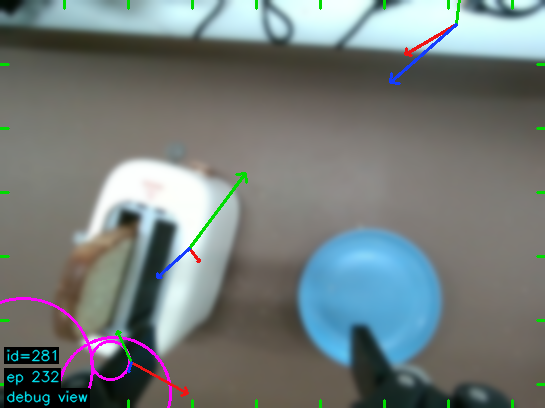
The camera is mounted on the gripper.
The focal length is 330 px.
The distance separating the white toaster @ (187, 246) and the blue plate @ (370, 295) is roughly 28 cm.
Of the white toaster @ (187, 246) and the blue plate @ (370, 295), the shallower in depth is the white toaster.
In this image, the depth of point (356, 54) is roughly 50 cm.
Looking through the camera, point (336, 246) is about 48 cm away.
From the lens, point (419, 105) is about 49 cm away.
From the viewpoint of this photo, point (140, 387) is 13 cm away.
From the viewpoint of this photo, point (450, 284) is 48 cm away.
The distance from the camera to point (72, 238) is 53 cm.
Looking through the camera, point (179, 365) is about 51 cm away.
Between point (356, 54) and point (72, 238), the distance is 53 cm.
